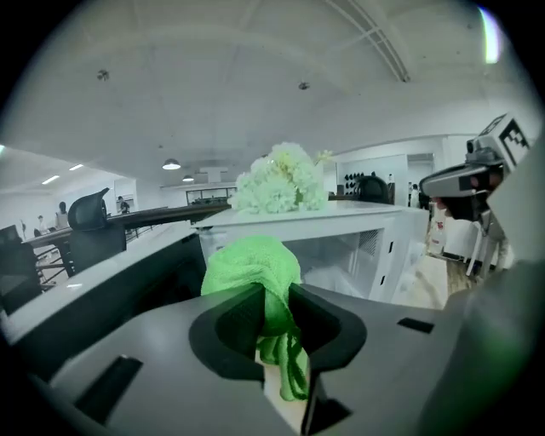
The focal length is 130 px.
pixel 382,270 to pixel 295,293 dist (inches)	9.9
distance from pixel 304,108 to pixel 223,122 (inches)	88.7
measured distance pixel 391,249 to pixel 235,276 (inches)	11.5
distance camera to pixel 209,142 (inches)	147.7
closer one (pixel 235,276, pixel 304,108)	pixel 235,276
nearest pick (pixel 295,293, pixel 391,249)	pixel 295,293
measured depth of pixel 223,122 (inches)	118.3
